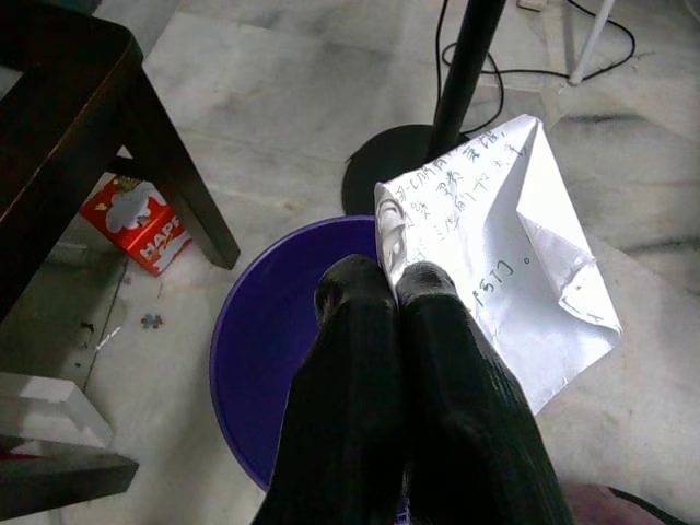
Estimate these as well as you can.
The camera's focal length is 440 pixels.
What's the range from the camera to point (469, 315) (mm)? 71 mm.
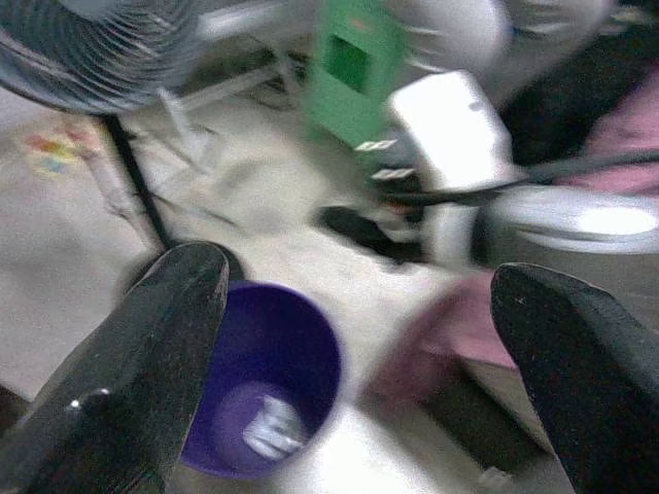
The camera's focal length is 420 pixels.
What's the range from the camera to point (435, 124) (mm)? 226 mm.
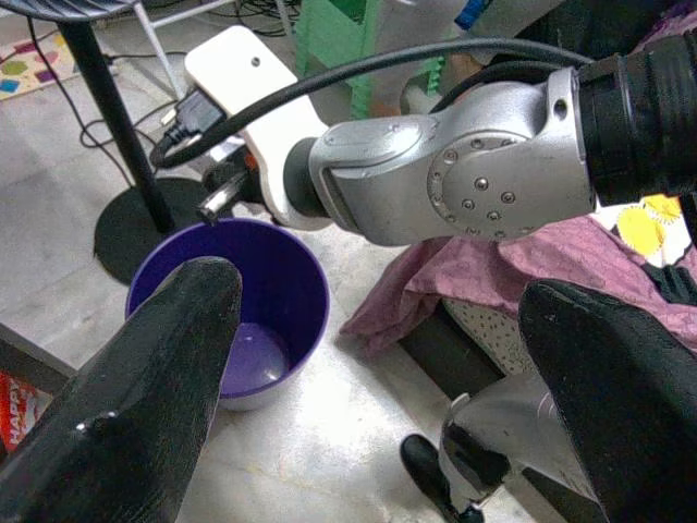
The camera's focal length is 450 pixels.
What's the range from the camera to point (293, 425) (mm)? 808 mm.
